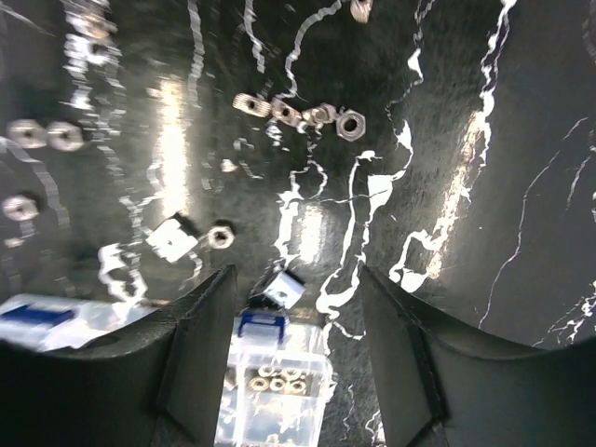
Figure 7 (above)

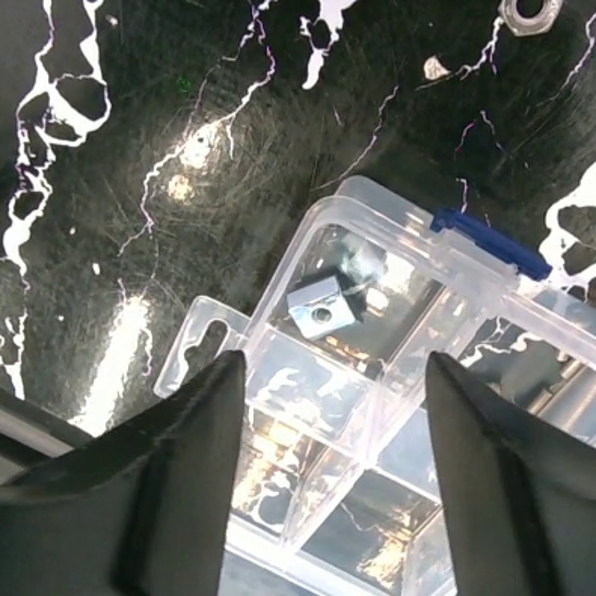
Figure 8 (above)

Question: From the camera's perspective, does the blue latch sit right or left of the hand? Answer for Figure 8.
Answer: right

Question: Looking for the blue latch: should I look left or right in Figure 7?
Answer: left

